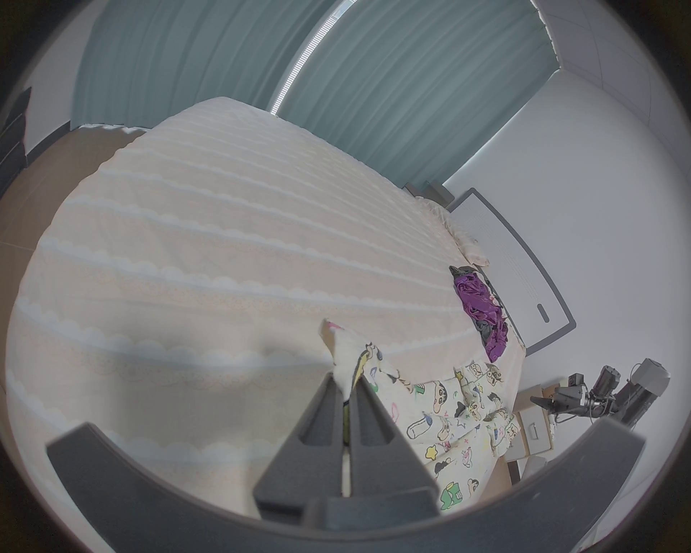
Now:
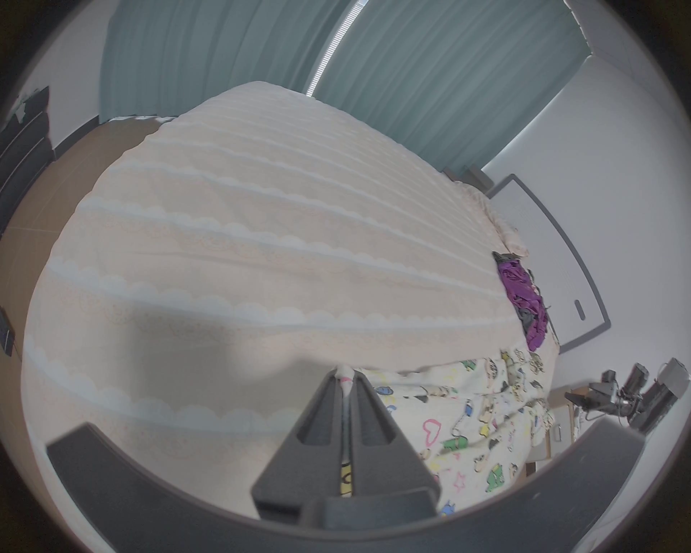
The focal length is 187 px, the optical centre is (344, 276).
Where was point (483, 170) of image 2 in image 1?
[444, 185]
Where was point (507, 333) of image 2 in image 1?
[462, 348]
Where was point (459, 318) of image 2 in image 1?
[404, 342]
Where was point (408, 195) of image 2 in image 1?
[359, 217]
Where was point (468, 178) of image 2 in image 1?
[429, 193]
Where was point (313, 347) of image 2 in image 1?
[240, 387]
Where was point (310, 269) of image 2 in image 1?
[239, 310]
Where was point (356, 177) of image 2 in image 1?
[303, 204]
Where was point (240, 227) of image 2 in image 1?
[174, 270]
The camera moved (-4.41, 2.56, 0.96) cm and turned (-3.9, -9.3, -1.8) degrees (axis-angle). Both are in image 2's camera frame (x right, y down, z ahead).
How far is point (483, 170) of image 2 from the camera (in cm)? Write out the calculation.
In image 1: (444, 185)
Lens distortion: too large to triangulate
Estimated depth: about 147.9 cm
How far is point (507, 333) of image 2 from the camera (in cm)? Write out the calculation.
In image 1: (462, 348)
Lens distortion: too large to triangulate
Estimated depth: about 35.8 cm
